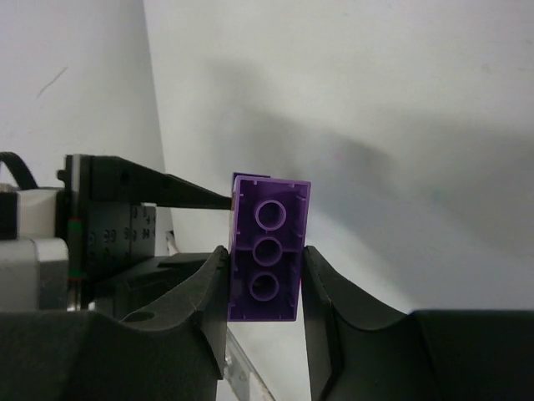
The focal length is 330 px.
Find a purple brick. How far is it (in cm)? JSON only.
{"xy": [269, 206], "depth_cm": 13.7}
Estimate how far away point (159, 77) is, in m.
0.550
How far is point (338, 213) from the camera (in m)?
0.225
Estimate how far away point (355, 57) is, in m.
0.184
